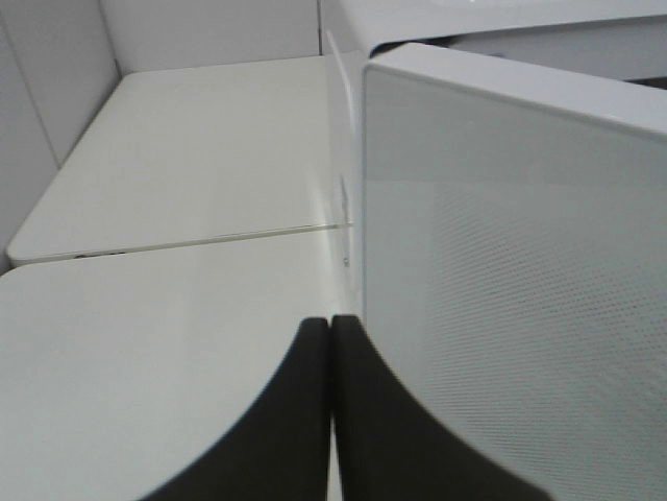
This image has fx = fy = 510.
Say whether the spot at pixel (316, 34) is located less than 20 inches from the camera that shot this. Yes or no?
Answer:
No.
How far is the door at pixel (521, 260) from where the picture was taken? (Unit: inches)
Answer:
8.0 inches.
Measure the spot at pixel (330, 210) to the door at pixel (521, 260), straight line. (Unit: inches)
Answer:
15.5 inches.
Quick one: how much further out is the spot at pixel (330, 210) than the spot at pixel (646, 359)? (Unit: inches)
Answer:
15.9 inches.
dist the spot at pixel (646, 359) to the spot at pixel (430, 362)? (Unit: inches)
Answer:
4.5 inches.
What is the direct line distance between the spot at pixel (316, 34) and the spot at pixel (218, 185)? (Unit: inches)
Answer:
20.1 inches.
